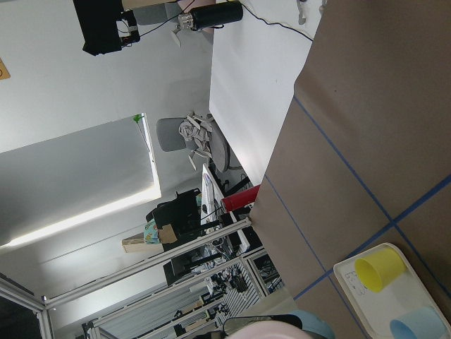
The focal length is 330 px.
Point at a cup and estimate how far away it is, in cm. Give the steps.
Position in the image: (379, 268)
Edge pixels: (361, 280), (397, 253)
Size in the image = √((397 − 361)² + (280 − 253)²) = 45 px
Actual size ≈ 9.7 cm
Distance = focal length × actual size ÷ size in the image = 330 × 9.7 ÷ 45 = 71.1 cm
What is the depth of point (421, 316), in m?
0.65
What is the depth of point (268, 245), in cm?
141.7
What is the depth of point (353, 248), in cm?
86.0
